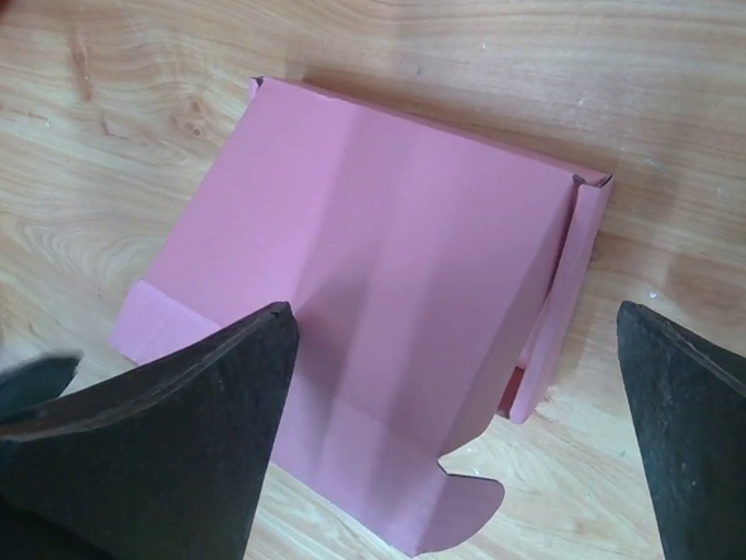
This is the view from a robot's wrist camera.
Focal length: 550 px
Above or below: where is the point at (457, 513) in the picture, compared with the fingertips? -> below
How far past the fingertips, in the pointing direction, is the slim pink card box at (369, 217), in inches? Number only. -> 1.1
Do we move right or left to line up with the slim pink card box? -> left
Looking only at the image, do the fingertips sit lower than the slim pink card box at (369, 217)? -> yes
